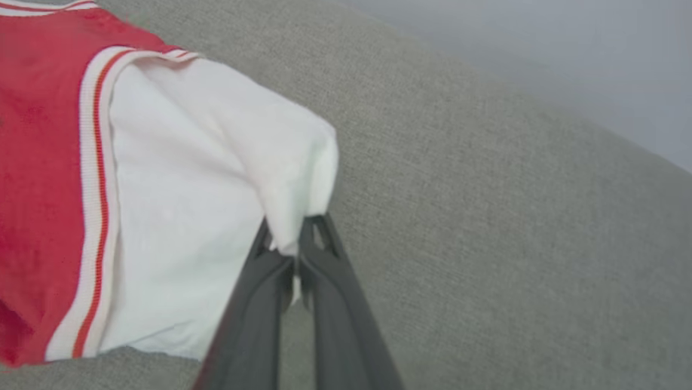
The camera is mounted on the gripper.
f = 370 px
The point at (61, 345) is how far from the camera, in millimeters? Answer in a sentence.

From the viewpoint of this photo, the point at (61, 345) is 131 mm away.

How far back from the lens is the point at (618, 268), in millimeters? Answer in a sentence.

From the look of it, the point at (618, 268) is 230 mm from the camera.

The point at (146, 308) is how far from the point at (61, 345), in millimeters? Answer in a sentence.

The distance separating the point at (61, 345) and the point at (146, 308) is roughly 39 mm.

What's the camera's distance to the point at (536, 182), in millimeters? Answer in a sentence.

Along the camera's viewing axis, the point at (536, 182) is 236 mm out.

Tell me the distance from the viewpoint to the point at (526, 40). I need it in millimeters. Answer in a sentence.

Measured from the camera, the point at (526, 40) is 409 mm away.

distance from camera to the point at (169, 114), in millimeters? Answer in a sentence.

From where the picture was taken, the point at (169, 114) is about 130 mm away.

